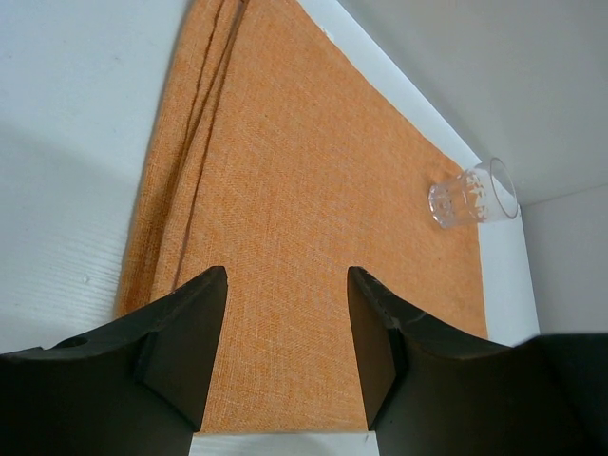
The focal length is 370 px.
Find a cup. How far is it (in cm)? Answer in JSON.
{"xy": [480, 195], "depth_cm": 47.3}
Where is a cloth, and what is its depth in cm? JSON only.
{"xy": [288, 178], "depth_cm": 32.8}
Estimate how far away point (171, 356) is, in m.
0.087
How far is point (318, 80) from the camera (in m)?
0.391
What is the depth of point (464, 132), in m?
0.708
